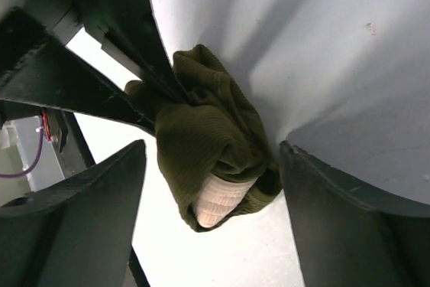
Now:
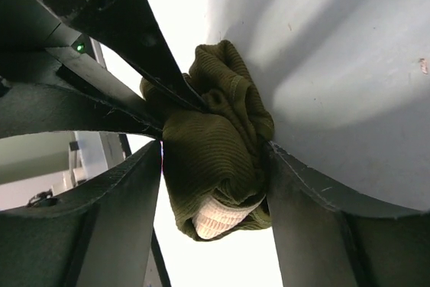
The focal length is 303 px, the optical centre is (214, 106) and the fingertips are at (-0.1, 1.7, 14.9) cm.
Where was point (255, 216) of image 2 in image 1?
[250, 198]
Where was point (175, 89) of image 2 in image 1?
[165, 80]
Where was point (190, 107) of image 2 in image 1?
[178, 101]
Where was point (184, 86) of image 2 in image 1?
[173, 78]
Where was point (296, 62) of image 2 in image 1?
[265, 48]
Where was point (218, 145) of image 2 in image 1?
[214, 121]
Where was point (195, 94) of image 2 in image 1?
[182, 88]
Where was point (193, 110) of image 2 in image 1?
[181, 103]
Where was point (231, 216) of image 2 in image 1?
[232, 196]
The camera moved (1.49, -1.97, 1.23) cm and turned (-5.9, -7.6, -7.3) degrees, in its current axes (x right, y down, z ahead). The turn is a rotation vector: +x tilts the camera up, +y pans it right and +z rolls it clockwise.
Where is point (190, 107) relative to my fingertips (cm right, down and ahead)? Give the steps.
Match in image 1: (178, 101)
Lens distortion: small
Without the rotation = (178, 101) rotated by (5.9, 7.6, 7.3) degrees = (221, 68)
Parallax in y = 68 - 107 = -39 px
Pixels from centre = 68 - 106 = -38 px
Depth = (focal length × move down - pixels from centre × move ahead) / parallax = (303 × (-1.97) - (-38) × 1.23) / (-39) = (-596.91 - (-46.74)) / (-39) = -550.17 / (-39) = 14.1 cm
Right of the camera = (x - centre x) × depth / focal length = (190 - 214) × 14.1 / 303 = -1.1 cm
Down from the camera = (y - centre y) × depth / focal length = (107 - 106) × 14.1 / 303 = 0.0 cm
From the fingertips = (right, down, depth) - fingertips = (-1.1, 0.0, 14.1) - (-0.1, 1.7, 14.9) = (-1.0, -1.7, -0.8) cm
Between the fingers? maybe
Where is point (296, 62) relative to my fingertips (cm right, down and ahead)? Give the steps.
Match in image 1: (265, 48)
Lens distortion: small
Without the rotation = (265, 48) rotated by (5.9, 7.6, 7.3) degrees = (319, 22)
Parallax in y = 22 - 62 = -40 px
Pixels from centre = 22 - 106 = -84 px
Depth = (focal length × move down - pixels from centre × move ahead) / parallax = (303 × (-1.97) - (-84) × 1.23) / (-40) = (-596.91 - (-103.32)) / (-40) = -493.59 / (-40) = 12.3 cm
Right of the camera = (x - centre x) × depth / focal length = (296 - 214) × 12.3 / 303 = 3.3 cm
Down from the camera = (y - centre y) × depth / focal length = (62 - 106) × 12.3 / 303 = -1.8 cm
From the fingertips = (right, down, depth) - fingertips = (3.3, -1.8, 12.3) - (-0.1, 1.7, 14.9) = (3.4, -3.5, -2.6) cm
Between the fingers? no
